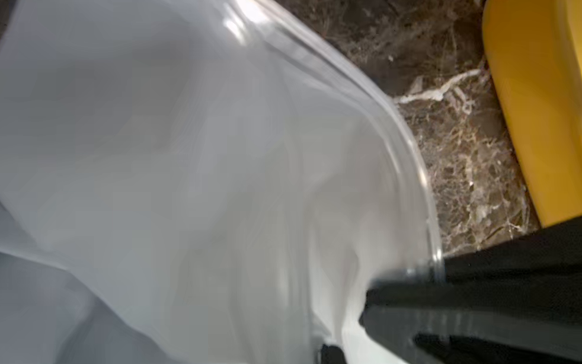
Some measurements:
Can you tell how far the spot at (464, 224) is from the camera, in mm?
about 271 mm

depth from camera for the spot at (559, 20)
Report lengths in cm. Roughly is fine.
about 19 cm

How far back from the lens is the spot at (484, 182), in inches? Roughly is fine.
about 11 in

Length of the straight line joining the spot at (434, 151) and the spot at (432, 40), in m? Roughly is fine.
about 0.07 m

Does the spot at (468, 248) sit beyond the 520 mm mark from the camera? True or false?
false

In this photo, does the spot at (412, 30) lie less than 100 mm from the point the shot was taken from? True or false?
false

